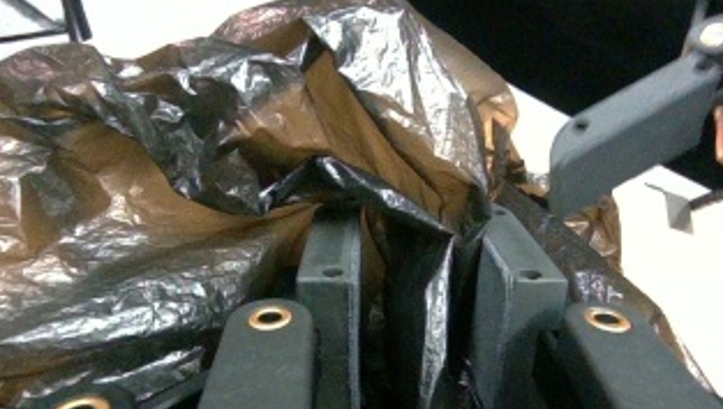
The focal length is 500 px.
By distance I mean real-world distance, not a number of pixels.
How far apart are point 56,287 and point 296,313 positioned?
5.4 cm

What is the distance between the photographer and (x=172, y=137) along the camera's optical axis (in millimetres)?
106

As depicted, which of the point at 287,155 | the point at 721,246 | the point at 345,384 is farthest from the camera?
the point at 721,246

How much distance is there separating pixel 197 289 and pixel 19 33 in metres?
1.510

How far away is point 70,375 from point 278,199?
50mm

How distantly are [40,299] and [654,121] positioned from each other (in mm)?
115

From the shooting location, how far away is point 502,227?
0.309 ft

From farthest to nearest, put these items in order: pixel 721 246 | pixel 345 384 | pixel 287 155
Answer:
pixel 721 246
pixel 287 155
pixel 345 384

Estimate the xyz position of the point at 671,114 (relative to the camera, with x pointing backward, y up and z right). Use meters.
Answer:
(-0.085, 0.015, 0.052)

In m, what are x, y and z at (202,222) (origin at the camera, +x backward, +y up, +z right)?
(-0.110, -0.004, -0.035)

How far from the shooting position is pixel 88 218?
0.110 meters

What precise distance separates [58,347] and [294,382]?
0.176 feet

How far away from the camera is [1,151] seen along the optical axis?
0.366 ft

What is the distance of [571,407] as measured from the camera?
7.0 cm

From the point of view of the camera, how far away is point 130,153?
0.115m

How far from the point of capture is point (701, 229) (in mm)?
413

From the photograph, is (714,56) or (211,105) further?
(211,105)

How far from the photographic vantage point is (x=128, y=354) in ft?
0.294

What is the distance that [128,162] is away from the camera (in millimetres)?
115

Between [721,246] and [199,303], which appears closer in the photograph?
[199,303]

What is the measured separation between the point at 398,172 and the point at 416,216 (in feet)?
0.038

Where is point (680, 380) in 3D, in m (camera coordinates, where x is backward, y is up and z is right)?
(-0.060, -0.022, 0.039)
